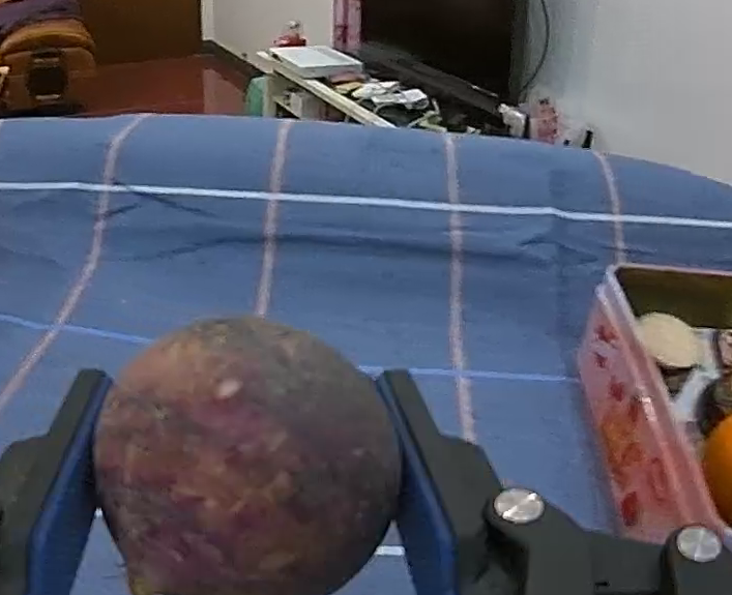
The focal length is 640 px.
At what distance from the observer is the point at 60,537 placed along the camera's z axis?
75 millimetres

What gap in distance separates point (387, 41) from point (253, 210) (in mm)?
1786

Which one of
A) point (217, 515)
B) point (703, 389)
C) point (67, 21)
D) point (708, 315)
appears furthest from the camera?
point (67, 21)

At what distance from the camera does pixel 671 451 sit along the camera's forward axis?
7.14 inches

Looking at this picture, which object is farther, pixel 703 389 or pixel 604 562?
pixel 703 389

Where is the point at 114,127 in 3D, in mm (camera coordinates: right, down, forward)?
(-141, -95, 329)

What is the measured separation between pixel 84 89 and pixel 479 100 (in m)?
2.34

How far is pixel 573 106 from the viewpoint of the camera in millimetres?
1506

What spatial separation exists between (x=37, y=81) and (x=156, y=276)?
301.5cm

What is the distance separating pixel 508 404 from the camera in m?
0.26

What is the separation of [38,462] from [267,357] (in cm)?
3.7

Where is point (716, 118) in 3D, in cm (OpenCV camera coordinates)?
(75.2, -34.0, 114.6)

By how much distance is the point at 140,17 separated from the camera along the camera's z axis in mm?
3749

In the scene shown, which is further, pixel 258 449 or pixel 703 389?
pixel 703 389

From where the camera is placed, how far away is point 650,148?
4.336 ft

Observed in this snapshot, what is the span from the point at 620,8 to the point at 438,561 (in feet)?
4.95

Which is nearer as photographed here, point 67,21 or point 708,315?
point 708,315

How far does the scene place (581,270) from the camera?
11.93 inches

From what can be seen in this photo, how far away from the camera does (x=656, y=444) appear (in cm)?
19.1

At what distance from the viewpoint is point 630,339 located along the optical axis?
0.23m

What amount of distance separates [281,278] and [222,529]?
0.23 meters

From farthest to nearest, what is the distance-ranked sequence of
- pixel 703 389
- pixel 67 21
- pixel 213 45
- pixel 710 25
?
pixel 213 45, pixel 67 21, pixel 710 25, pixel 703 389

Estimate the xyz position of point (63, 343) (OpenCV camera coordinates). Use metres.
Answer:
(-0.130, 0.022, 0.254)
